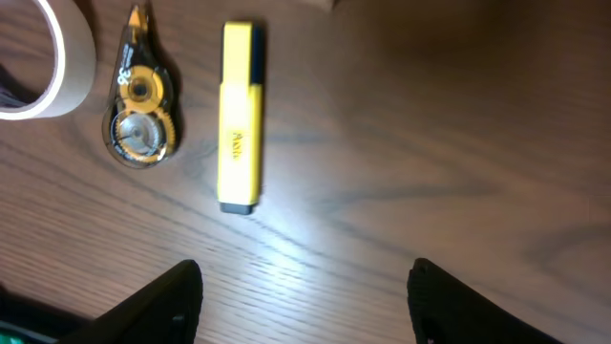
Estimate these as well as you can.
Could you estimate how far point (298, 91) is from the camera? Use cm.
roughly 19.1 cm
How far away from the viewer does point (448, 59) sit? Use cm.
roughly 17.7 cm
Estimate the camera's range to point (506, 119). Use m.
roughly 0.181 m
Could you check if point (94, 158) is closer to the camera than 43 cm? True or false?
true
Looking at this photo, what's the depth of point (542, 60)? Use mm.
roughly 171 mm
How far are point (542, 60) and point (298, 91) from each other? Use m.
roughly 0.139 m
